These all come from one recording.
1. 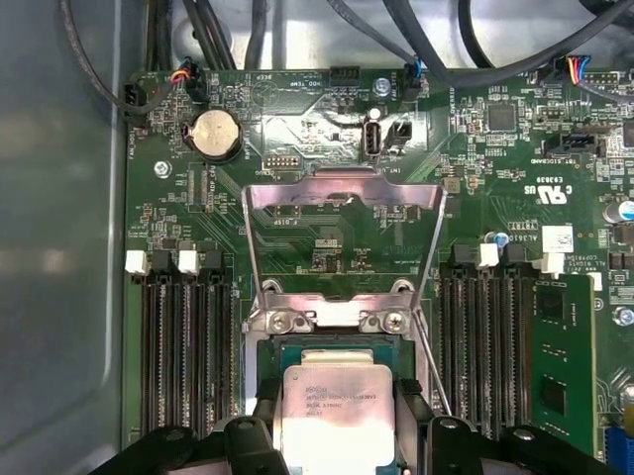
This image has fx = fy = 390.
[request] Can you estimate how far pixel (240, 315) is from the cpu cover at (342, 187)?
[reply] 0.069 metres
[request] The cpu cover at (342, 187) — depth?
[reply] 0.166 metres
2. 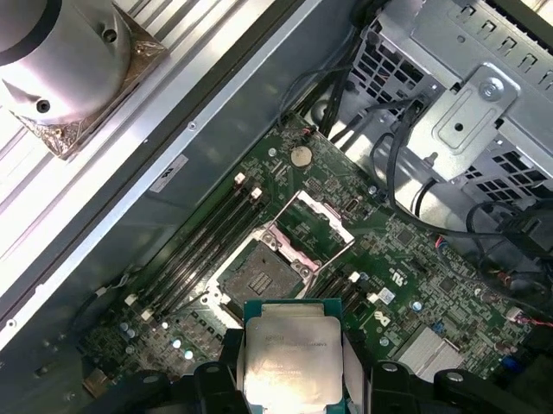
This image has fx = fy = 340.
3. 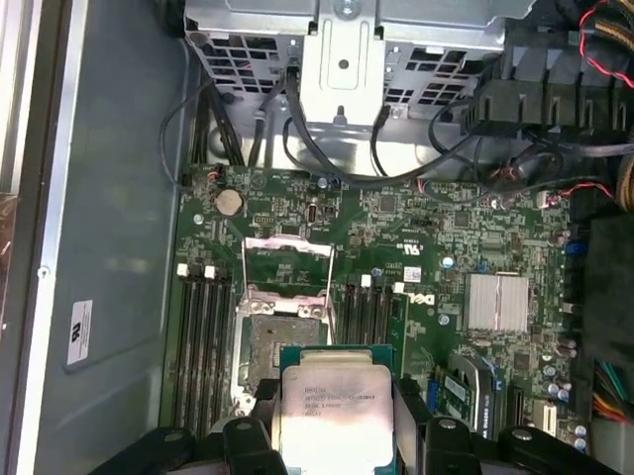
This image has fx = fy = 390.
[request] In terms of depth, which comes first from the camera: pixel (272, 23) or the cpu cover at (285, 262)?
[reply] Pixel (272, 23)
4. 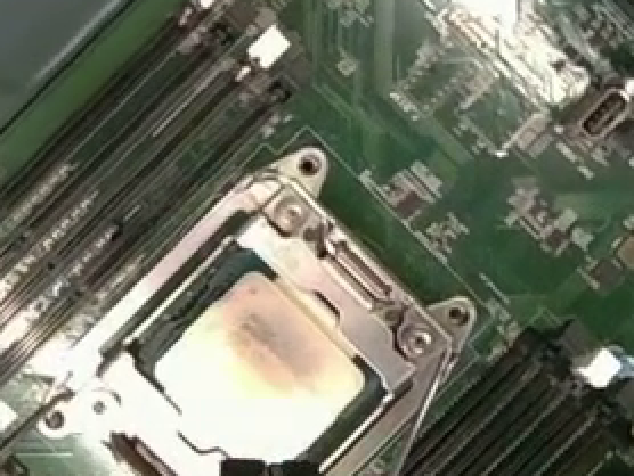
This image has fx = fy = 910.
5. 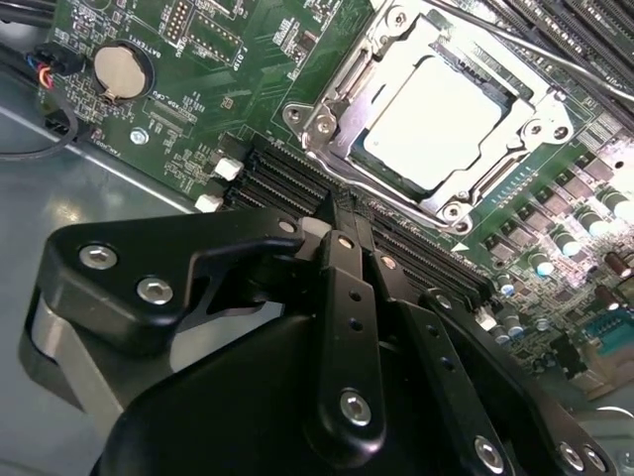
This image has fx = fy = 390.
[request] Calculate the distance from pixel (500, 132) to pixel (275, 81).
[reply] 0.091 metres
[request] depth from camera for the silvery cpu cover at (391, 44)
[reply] 0.139 metres
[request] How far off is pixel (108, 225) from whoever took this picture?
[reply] 0.079 metres
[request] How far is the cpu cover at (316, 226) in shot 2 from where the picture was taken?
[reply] 0.322 metres
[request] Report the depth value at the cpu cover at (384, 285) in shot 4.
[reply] 0.237 metres
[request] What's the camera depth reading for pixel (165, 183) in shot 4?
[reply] 0.231 metres
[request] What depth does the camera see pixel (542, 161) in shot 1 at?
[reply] 0.167 metres
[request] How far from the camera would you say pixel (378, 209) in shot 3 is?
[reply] 0.306 metres
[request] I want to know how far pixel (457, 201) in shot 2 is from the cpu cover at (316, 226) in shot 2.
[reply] 0.142 metres
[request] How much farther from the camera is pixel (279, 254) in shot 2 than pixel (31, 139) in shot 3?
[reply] 0.158 metres
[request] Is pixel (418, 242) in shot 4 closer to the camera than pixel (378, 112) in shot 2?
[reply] Yes
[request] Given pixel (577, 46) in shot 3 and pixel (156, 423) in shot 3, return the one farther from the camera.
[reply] Pixel (156, 423) in shot 3
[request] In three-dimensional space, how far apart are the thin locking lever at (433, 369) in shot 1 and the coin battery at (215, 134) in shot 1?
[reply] 0.133 metres
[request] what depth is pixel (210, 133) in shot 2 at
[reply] 0.196 metres
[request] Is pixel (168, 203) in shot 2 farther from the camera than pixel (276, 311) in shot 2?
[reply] Yes
